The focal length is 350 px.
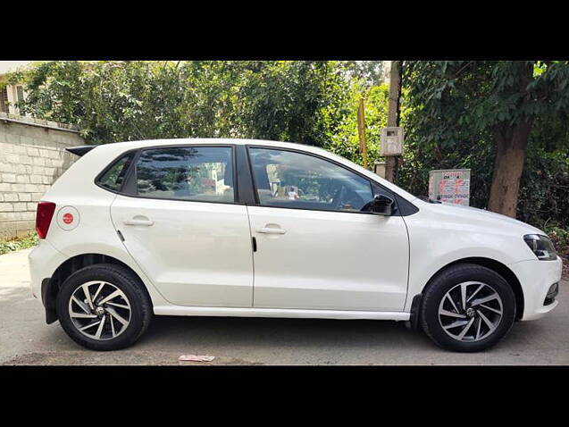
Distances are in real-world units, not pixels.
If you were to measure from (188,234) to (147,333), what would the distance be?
1.19 metres

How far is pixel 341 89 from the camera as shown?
8.23 metres

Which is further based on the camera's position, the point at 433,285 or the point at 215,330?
the point at 215,330

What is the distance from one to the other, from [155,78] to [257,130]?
3224mm

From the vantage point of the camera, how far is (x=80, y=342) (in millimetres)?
2929

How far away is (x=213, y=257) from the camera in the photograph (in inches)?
112

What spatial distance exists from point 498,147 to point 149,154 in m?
5.52

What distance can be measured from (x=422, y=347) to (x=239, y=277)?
166cm

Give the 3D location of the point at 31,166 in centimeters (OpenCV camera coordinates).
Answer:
(-564, -105, 784)

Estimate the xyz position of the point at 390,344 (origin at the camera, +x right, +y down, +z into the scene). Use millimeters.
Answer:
(932, 1147, 3087)

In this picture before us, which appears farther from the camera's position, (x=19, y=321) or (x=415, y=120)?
(x=415, y=120)

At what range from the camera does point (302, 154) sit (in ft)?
10.1

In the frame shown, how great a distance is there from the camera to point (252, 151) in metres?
3.04

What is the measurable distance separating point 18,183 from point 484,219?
876 centimetres

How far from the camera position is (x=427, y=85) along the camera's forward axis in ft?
18.5

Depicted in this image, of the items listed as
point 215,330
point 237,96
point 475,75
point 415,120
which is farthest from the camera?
point 237,96

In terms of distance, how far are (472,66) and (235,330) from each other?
5.01m

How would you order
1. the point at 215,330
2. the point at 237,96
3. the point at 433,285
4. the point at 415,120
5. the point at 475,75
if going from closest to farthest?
1. the point at 433,285
2. the point at 215,330
3. the point at 475,75
4. the point at 415,120
5. the point at 237,96

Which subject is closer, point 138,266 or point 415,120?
point 138,266

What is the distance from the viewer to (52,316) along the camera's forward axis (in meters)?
2.99

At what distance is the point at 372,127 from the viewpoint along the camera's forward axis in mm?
8729

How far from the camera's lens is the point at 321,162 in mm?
3063

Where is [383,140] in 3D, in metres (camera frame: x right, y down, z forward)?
(1.55, -1.14, 5.50)
